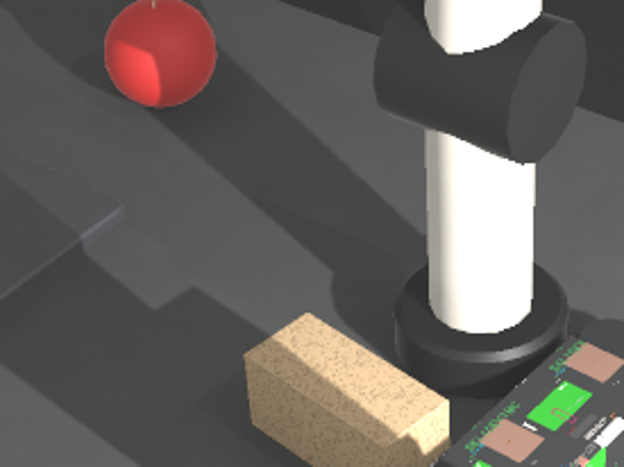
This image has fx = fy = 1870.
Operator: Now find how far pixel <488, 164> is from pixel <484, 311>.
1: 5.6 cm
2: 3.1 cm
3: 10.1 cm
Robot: 3
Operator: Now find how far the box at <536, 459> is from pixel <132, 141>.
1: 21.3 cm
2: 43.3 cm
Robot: 2
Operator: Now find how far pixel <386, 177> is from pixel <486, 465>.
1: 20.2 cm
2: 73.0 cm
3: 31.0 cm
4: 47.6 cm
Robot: 3
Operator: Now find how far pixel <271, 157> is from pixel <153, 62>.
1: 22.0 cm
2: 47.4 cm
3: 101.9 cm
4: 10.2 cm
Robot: 4
